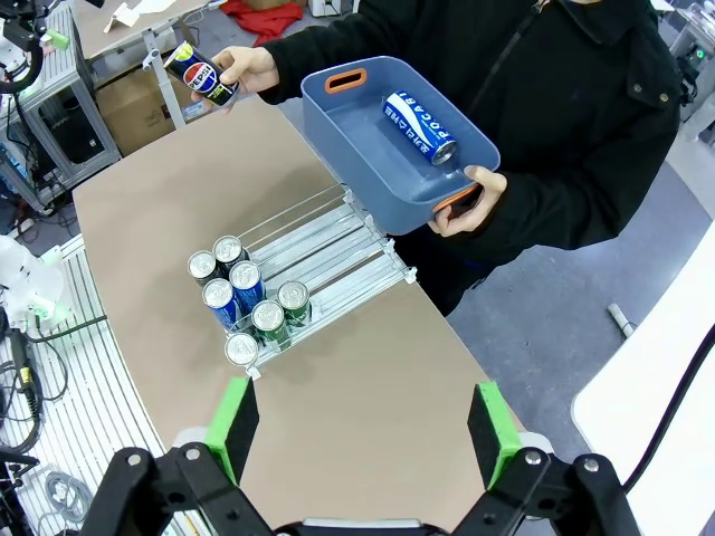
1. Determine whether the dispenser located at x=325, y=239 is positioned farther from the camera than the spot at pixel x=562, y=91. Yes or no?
yes
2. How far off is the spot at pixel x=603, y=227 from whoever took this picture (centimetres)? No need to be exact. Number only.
60
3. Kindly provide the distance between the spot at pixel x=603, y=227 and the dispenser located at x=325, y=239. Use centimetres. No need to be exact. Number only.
55
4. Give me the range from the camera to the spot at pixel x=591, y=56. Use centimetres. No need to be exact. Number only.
46
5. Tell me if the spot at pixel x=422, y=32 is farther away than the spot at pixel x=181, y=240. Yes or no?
no
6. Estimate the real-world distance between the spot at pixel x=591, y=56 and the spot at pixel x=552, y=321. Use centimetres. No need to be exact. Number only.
155
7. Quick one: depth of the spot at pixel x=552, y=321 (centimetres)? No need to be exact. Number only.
178
